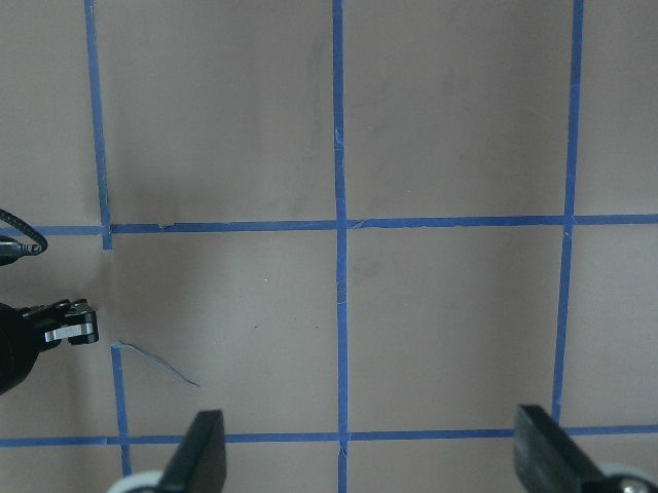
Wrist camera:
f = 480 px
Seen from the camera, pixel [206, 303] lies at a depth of 0.51 m.
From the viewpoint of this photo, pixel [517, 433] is 0.14 m away.
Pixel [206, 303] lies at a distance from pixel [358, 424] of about 0.22 m.
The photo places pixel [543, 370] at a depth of 0.53 m.
